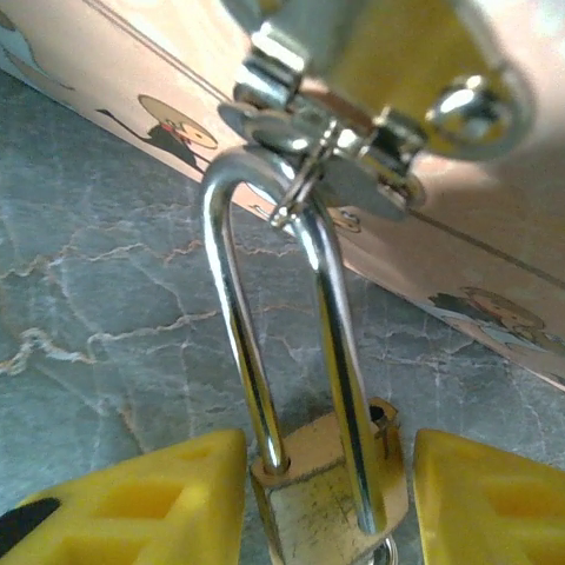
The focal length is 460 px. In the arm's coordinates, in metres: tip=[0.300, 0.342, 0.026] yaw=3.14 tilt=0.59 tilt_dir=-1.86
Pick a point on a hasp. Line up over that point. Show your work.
Hasp: pixel (317, 140)
Going straight down, the gripper lands at: (332, 451)
Error right in the image ≈ -0.011 m
Error up in the image ≈ 0.043 m
Image right, in the arm's axes = (cos(yaw), sin(yaw)) = (cos(3.14), sin(3.14)) = (-1.000, 0.002)
Image up, in the arm's axes = (-sin(yaw), cos(yaw)) = (-0.002, -1.000)
Move = error right × image right + error up × image up = -0.011 × (-1.000, 0.002) + 0.043 × (-0.002, -1.000) = (0.011, -0.043) m
Target = tip + move = (0.300, 0.342) + (0.011, -0.043) = (0.311, 0.299) m
Length of the move = √(0.011² + (-0.043)²) = 0.044 m
Lined up before the move (within 0.02 m)? 0.044 ≥ 0.02, so no
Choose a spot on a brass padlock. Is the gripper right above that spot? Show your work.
Brass padlock: pixel (324, 500)
Going straight down, the gripper lands at: (332, 451)
Error right in the image ≈ -0.004 m
Error up in the image ≈ -0.005 m
Image right, in the arm's axes = (cos(yaw), sin(yaw)) = (cos(3.14), sin(3.14)) = (-1.000, 0.002)
Image up, in the arm's axes = (-sin(yaw), cos(yaw)) = (-0.002, -1.000)
Move = error right × image right + error up × image up = -0.004 × (-1.000, 0.002) + (-0.005) × (-0.002, -1.000) = (0.004, 0.005) m
Target = tip + move = (0.300, 0.342) + (0.004, 0.005) = (0.304, 0.347) m
Length of the move = √(0.004² + 0.005²) = 0.006 m
Lined up (within 0.02 m)? 0.006 < 0.02, so yes
